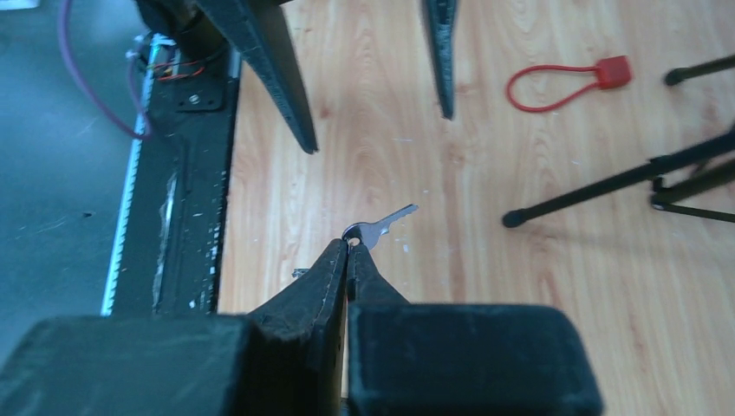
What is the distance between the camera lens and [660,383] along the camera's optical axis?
36.0 cm

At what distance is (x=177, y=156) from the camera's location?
47.1cm

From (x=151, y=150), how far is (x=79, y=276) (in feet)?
0.569

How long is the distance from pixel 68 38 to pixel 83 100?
0.112 m

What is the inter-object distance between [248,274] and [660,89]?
0.533m

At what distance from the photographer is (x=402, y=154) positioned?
0.447m

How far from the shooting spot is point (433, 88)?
468 mm

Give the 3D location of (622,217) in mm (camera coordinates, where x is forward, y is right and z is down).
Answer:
(404, 284, 13)

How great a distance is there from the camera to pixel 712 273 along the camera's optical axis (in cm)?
38.1

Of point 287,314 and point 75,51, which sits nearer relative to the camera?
point 287,314

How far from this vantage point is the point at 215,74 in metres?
0.495

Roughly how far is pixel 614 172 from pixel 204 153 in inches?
19.29

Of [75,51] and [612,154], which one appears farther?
[75,51]

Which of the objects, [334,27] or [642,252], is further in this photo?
[334,27]

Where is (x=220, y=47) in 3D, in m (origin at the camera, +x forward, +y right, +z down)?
(0.497, -0.192, -0.213)

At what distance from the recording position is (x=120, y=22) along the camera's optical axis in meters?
0.539

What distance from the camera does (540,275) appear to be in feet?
1.301
